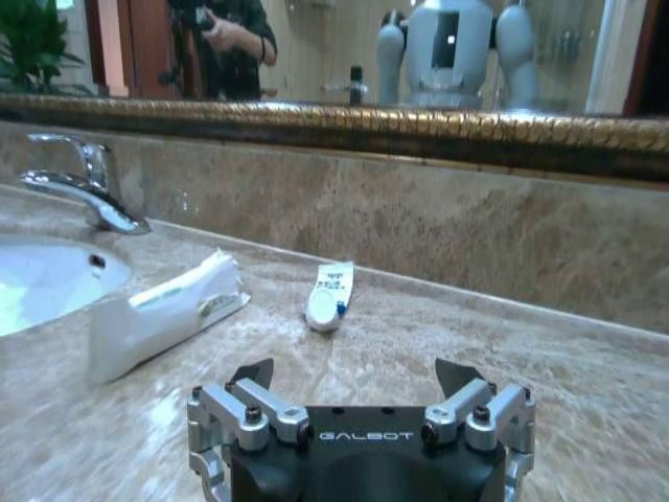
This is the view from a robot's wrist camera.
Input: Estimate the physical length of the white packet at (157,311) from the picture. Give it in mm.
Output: It's 153mm long.
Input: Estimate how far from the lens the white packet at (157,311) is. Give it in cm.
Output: It's 29.7cm away.
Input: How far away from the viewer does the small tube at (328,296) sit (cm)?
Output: 35.0cm or so.
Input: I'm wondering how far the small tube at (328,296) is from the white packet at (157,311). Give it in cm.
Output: Best guess: 15.8cm.
